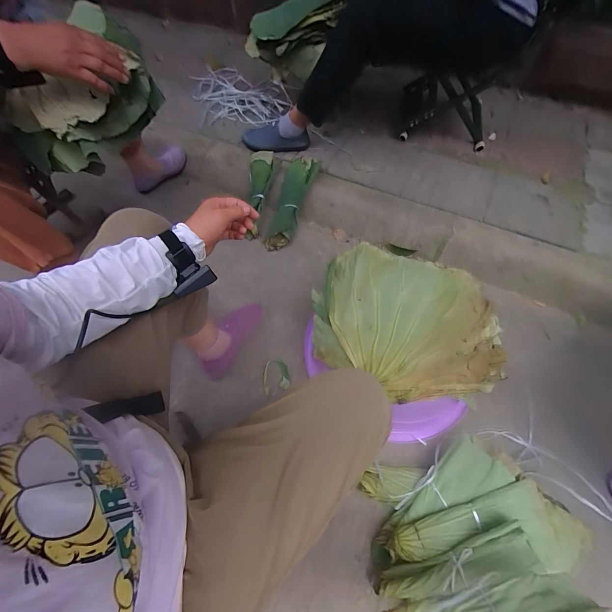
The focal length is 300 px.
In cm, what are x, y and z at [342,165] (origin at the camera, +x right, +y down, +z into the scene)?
(13.8, -53.8, 115.9)

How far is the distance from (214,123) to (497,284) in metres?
1.314

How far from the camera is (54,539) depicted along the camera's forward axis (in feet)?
0.613

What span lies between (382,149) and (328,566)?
4.664 feet

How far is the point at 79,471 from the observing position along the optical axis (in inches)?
9.13

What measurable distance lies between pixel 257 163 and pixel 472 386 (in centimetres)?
105.8

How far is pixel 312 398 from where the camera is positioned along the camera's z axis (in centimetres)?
42.2

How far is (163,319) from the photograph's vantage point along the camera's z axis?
19.17 inches

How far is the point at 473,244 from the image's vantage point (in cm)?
100.4

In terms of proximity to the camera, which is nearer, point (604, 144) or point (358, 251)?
point (358, 251)

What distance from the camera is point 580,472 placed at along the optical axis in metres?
0.735

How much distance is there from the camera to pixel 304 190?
1160 mm

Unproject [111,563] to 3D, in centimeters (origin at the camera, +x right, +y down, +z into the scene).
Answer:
(-13.0, 17.2, 20.2)

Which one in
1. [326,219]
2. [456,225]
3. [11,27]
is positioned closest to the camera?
[11,27]

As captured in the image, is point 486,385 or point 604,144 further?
point 604,144

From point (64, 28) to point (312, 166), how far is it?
736 millimetres

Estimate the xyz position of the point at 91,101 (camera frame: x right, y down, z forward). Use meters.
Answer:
(-0.464, -0.442, 0.654)

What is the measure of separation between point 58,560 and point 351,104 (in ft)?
5.014

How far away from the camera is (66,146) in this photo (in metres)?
0.706

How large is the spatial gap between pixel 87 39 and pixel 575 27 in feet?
5.381

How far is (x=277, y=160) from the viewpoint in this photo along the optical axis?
115.4 centimetres

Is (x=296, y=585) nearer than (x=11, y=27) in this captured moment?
No

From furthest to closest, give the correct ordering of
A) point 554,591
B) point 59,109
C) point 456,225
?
point 456,225 → point 59,109 → point 554,591
